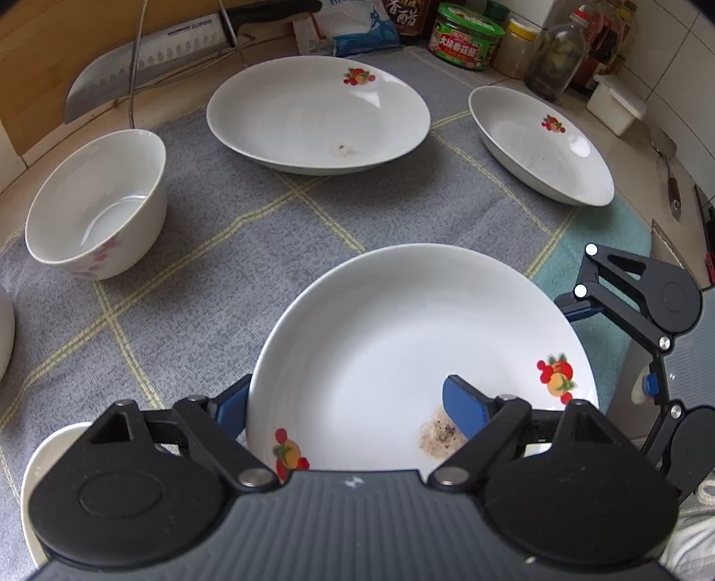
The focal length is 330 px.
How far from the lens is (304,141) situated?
0.249 m

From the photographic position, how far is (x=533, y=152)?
0.975 feet

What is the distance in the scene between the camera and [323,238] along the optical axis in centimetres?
21.3

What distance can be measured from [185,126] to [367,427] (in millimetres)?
289

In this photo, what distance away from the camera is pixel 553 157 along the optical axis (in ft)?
0.981

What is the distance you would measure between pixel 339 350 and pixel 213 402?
0.229 ft

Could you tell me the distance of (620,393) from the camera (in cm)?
19.5

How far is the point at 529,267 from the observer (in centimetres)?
23.0

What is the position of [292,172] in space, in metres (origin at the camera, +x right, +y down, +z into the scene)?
(-0.040, -0.085, 0.208)

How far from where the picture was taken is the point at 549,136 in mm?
314

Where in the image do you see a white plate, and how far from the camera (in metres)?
(402,339), 0.170 metres

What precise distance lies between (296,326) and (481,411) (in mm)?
85

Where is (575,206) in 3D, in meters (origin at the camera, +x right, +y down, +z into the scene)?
(0.227, -0.096, 0.276)

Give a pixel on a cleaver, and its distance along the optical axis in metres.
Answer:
(148,58), 0.197 metres

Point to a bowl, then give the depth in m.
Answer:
(98, 206), 0.190 m

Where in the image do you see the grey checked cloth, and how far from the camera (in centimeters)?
(223, 267), 19.4 centimeters

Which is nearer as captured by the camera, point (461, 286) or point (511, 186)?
point (461, 286)

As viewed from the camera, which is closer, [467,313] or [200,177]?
[467,313]

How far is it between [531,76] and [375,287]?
1.591ft

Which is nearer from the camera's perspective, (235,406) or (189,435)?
(189,435)

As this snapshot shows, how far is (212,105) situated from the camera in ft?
0.706
